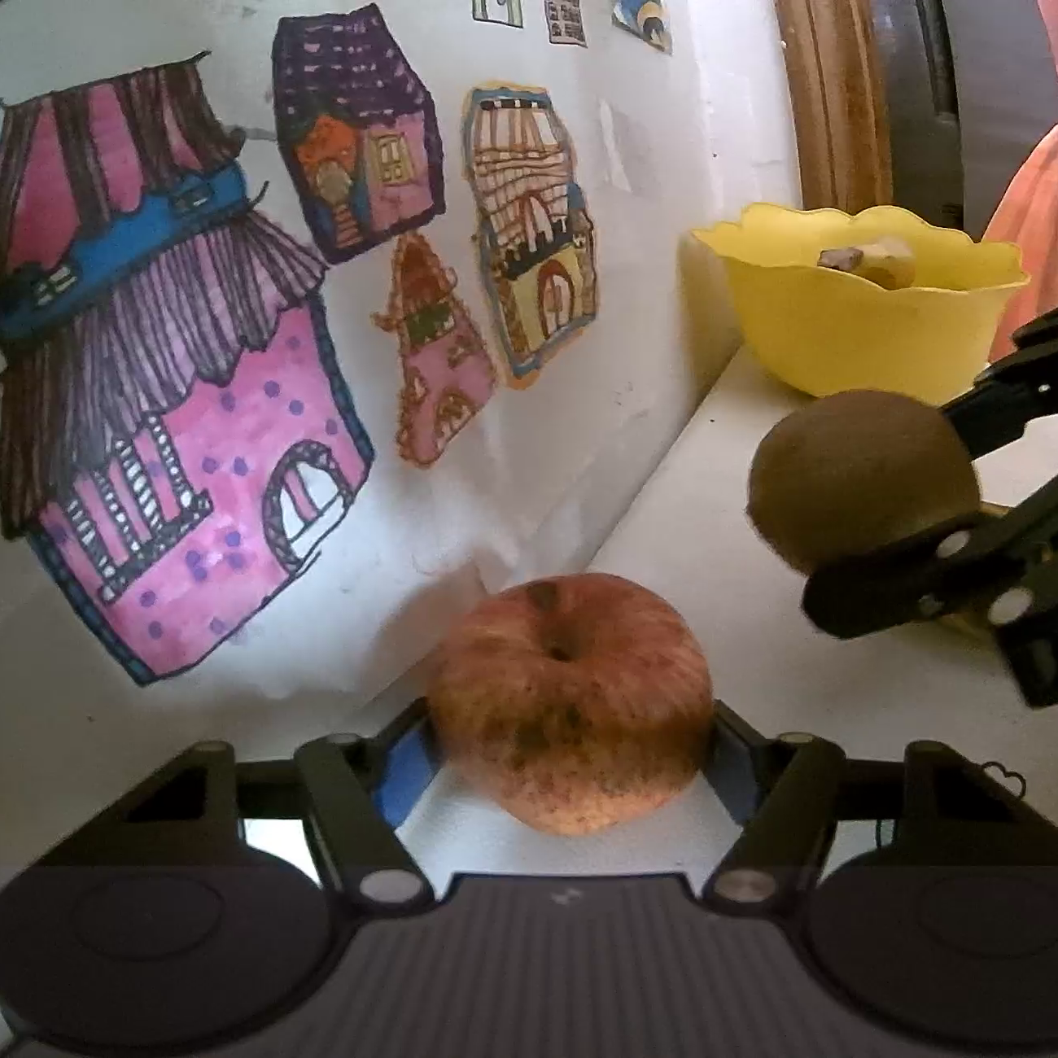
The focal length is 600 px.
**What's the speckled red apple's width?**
That'd be about 62 millimetres.

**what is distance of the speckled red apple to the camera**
It's 115 millimetres away.

